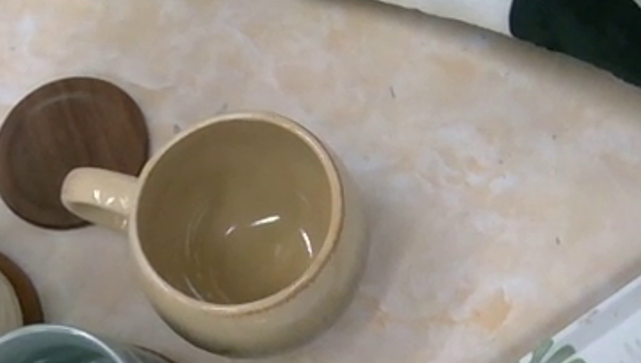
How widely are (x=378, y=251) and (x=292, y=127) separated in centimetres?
10.1

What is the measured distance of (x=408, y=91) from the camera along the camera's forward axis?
1.376 feet

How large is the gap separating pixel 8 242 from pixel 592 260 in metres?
0.298

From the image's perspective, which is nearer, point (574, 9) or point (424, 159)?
point (574, 9)

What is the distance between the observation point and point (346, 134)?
41.2 centimetres

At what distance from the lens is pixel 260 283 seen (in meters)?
0.368

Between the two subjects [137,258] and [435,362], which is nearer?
[137,258]

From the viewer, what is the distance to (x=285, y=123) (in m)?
0.314

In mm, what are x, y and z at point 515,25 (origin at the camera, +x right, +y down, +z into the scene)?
(88, -71, 381)

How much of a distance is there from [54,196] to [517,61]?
25.3cm

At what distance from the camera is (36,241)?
0.401 meters

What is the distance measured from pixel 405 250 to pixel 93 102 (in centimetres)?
18.8

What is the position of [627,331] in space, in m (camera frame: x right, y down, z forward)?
(0.137, 0.069, 0.359)

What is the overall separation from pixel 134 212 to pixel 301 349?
11.6cm

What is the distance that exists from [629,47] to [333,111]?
141 millimetres

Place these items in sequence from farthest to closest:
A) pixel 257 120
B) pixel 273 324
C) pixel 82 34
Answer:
pixel 82 34, pixel 257 120, pixel 273 324

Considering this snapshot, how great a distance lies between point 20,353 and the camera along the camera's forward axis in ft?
0.972

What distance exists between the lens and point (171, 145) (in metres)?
0.314

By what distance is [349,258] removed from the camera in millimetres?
311

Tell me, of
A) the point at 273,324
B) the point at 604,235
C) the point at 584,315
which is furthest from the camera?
the point at 604,235

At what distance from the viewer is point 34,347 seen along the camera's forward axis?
29.7 cm

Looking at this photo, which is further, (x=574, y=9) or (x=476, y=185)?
(x=476, y=185)

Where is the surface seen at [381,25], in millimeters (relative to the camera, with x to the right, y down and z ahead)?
(31, -82, 436)
